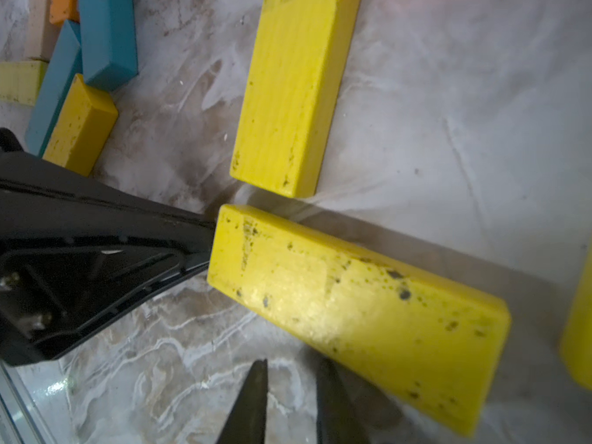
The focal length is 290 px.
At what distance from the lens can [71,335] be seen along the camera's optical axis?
11.5cm

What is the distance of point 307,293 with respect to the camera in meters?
0.087

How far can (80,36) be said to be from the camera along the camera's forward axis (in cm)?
16.2

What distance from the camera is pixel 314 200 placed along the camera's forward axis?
0.337ft

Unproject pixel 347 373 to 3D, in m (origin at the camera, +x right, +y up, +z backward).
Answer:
(0.017, -0.046, -0.099)

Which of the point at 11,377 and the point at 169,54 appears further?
the point at 11,377

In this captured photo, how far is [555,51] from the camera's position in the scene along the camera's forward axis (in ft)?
0.225

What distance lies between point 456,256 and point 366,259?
2.5 cm

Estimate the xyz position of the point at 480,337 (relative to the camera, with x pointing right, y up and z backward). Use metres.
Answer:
(0.040, -0.023, -0.065)

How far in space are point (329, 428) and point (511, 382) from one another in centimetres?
4.7

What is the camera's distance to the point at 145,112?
6.00 inches

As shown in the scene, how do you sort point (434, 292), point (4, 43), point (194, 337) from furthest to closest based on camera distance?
point (4, 43)
point (194, 337)
point (434, 292)

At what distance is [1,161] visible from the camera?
0.104 m

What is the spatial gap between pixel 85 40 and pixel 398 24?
16.4 cm

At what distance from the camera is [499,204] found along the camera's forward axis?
76 millimetres

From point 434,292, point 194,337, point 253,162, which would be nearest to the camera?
point 434,292

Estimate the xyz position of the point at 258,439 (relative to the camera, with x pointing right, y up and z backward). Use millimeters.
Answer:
(-9, -48, -72)

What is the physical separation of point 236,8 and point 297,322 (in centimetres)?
11.7

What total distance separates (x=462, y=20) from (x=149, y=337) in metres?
0.180

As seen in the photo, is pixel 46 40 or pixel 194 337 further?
pixel 46 40

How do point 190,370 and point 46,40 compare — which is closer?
point 190,370

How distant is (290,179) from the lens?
3.57 inches

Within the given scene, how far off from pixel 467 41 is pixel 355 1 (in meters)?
0.035
